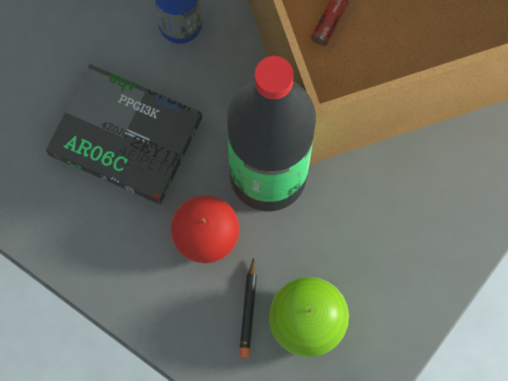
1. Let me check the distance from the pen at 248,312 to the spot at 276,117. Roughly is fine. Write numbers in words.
twenty-six centimetres
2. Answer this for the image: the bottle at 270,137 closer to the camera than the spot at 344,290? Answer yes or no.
yes
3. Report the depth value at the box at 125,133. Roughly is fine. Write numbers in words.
one hundred forty centimetres
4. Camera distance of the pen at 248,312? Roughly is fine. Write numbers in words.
one hundred thirty-seven centimetres
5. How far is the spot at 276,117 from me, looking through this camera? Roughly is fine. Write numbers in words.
one hundred eighteen centimetres
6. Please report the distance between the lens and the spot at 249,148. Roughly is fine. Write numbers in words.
one hundred twenty-two centimetres
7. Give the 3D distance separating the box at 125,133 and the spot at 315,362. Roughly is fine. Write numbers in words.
twenty-nine centimetres
